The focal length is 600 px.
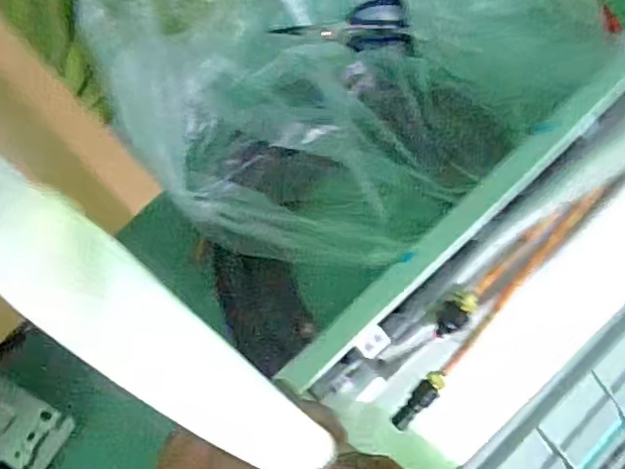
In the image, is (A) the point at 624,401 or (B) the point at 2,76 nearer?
(B) the point at 2,76

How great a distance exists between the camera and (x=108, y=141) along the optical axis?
0.477 metres

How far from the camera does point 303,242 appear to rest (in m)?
0.658

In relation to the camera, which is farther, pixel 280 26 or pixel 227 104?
pixel 280 26

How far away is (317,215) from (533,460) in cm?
33.2

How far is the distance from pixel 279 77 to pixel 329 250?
0.638 feet

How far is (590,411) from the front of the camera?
0.472 meters

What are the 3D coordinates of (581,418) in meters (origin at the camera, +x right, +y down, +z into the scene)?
(0.214, 0.147, 0.468)

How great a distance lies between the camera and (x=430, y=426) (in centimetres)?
64.7

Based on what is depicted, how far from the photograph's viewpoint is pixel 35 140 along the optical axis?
450mm

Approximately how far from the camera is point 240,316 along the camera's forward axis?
2.218ft

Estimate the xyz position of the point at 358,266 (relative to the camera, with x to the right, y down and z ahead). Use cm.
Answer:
(5.1, 3.6, 65.8)

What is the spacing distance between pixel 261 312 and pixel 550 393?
1.069 ft

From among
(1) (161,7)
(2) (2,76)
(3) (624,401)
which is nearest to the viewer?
(2) (2,76)

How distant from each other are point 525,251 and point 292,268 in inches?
11.14

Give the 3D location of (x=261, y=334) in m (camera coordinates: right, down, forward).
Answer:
(-0.058, 0.113, 0.675)

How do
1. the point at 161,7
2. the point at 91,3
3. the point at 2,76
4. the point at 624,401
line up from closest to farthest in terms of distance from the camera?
1. the point at 2,76
2. the point at 624,401
3. the point at 91,3
4. the point at 161,7

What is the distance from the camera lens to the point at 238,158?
25.94 inches

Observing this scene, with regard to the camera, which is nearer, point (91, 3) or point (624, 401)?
point (624, 401)

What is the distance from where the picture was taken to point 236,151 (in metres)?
0.658

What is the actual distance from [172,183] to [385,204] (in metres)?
0.229

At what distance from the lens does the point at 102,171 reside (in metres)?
0.470

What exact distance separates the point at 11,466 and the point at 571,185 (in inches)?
22.34
